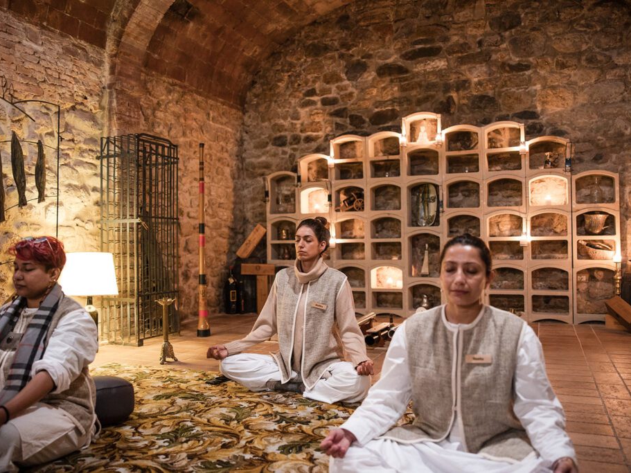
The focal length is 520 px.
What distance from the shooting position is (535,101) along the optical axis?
5.98m

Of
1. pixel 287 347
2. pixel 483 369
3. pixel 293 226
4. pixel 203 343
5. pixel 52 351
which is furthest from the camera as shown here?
pixel 293 226

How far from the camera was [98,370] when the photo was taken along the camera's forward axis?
372 centimetres

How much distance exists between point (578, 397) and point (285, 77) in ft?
18.5

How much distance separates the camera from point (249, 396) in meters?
3.01

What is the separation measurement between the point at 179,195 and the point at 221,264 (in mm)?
1207

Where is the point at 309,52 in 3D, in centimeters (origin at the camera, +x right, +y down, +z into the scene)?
(-8, -250, 710)

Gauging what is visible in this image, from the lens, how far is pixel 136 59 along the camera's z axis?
17.9 feet

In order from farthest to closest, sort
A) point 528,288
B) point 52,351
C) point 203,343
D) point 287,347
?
point 528,288, point 203,343, point 287,347, point 52,351

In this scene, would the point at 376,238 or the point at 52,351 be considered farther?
the point at 376,238

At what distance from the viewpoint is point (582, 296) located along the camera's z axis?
5.76 m

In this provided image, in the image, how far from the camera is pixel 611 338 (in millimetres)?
4691

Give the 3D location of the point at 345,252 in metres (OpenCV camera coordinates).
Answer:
(0.39, 0.21, 6.82)

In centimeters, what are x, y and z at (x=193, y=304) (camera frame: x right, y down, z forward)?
(-149, 83, 638)

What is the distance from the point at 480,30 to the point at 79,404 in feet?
19.5

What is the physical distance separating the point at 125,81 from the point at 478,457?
5.09 meters

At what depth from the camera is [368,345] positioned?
434 cm

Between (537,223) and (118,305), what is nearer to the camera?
(118,305)

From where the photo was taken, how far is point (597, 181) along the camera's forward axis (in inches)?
224

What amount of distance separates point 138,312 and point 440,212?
349 centimetres

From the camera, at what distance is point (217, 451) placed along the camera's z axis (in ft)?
7.13

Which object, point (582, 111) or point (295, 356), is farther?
point (582, 111)

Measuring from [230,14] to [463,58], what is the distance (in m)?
2.86
